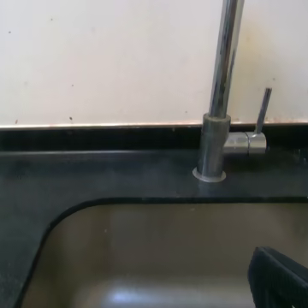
Work out how far the gripper fingertips are from the faucet @ (x=222, y=95). [inches] Answer in a sentence.
Distance from the claw tips to the faucet @ (x=222, y=95) is estimated at 12.2 inches.

